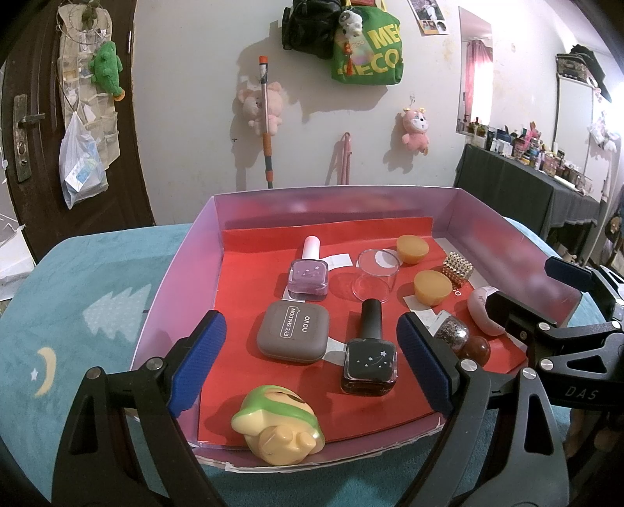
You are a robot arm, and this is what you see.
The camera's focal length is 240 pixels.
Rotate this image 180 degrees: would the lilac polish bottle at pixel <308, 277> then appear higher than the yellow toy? No.
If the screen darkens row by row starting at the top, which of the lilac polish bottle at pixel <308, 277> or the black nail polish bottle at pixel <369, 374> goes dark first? The lilac polish bottle.
